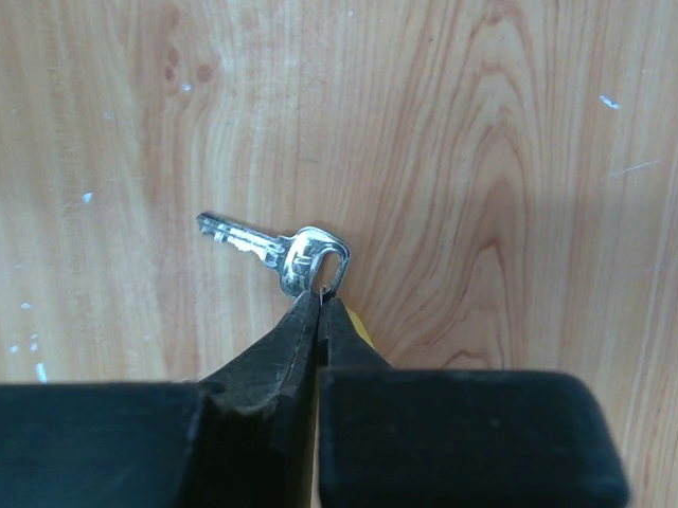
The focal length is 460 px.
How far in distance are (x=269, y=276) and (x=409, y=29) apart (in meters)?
0.092

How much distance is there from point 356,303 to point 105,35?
119mm

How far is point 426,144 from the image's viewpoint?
0.147 metres

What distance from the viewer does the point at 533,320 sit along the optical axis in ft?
0.523

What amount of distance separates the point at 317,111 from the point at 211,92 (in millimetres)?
35

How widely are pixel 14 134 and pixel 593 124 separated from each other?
0.190 metres

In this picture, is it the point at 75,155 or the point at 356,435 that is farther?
the point at 75,155

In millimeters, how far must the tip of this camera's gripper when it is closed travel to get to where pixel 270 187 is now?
43

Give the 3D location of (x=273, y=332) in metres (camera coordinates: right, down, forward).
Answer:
(-0.015, 0.019, 0.108)

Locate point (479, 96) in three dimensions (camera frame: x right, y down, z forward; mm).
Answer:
(45, -50, 144)

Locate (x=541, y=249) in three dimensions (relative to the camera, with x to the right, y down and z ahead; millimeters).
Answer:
(69, -2, 154)

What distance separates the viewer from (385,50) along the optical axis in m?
0.141

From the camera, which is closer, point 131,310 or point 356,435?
point 356,435

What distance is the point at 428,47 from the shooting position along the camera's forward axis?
0.141m

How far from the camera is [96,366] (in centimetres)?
16.8

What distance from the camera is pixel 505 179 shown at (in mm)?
149

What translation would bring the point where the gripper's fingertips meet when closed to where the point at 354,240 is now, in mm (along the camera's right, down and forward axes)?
(11, -22, 5)

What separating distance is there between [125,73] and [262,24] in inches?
1.85

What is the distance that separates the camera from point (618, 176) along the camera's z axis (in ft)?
0.485

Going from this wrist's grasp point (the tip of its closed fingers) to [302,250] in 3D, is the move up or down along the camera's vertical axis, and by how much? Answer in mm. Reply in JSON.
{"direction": "up", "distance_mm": 18}

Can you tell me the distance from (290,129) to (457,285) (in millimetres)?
77

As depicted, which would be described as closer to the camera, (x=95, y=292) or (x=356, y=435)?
(x=356, y=435)

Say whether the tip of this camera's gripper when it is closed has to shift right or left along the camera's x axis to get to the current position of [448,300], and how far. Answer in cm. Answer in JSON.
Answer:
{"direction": "right", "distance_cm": 4.4}

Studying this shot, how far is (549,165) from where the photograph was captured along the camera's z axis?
5.82 inches

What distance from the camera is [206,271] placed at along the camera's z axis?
0.521ft
